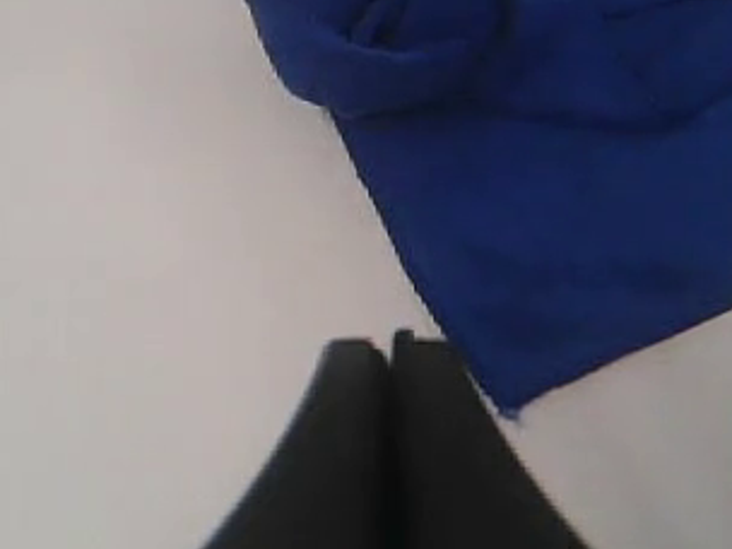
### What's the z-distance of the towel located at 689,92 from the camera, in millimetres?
484 mm

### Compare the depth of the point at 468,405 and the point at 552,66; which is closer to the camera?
the point at 468,405

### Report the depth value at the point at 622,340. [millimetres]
433 mm

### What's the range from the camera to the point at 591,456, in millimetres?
417 mm

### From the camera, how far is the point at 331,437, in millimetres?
97 mm

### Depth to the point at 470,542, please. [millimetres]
83 mm

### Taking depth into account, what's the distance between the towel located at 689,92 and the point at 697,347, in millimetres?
112 mm

